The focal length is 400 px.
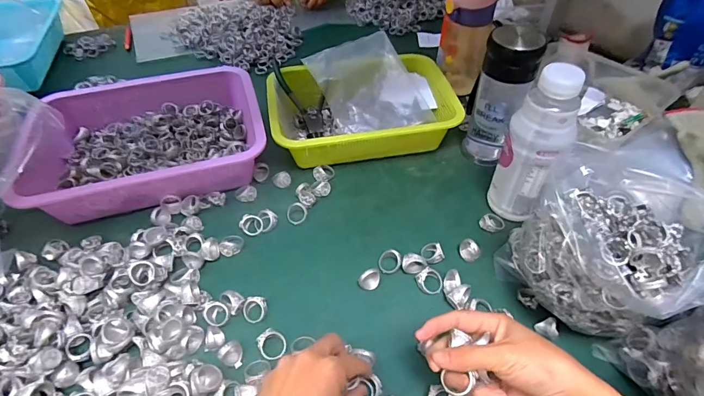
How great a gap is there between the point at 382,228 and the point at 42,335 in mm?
375

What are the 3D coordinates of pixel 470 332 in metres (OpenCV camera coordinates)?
(0.099, 0.112, 0.335)

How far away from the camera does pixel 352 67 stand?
625 mm

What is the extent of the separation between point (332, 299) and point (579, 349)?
0.259m

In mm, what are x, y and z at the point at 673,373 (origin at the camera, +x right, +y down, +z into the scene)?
(274, 150, 343)

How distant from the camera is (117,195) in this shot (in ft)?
1.684

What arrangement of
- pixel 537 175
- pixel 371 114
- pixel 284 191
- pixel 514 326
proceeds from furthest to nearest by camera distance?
pixel 371 114 → pixel 284 191 → pixel 537 175 → pixel 514 326

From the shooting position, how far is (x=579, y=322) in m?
0.369

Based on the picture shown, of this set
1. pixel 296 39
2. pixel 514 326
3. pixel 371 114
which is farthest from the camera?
pixel 296 39

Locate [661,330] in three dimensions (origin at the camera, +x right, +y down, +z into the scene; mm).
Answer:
(285, 122, 370)

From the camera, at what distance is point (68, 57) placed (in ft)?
2.542

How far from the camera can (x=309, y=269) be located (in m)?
0.479

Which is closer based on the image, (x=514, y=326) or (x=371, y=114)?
(x=514, y=326)

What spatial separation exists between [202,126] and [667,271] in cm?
56.5

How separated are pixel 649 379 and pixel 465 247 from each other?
0.671 feet

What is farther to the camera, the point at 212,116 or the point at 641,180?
the point at 212,116

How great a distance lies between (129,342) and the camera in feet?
1.302

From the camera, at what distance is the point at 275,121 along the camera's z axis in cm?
54.0

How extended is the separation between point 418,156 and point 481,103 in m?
0.113

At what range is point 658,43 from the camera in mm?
1684

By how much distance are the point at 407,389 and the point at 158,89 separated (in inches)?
21.95

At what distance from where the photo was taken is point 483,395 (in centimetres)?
31.3
